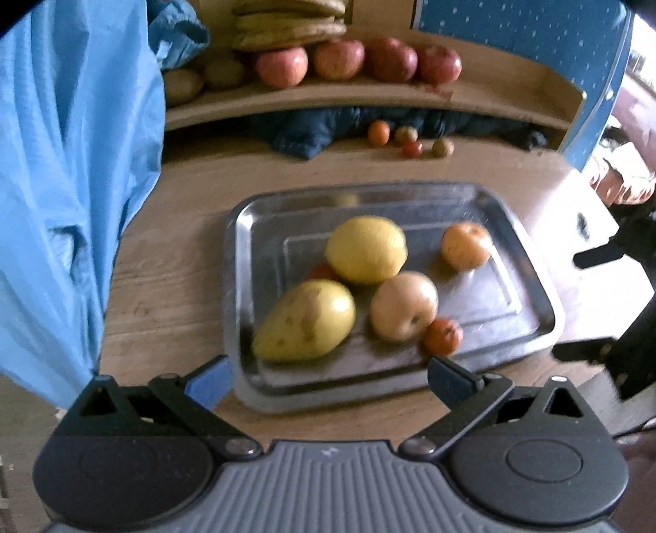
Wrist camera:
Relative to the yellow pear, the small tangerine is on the right in the image.
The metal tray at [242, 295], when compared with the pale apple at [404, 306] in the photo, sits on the left.
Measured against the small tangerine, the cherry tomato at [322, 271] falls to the left in the image.
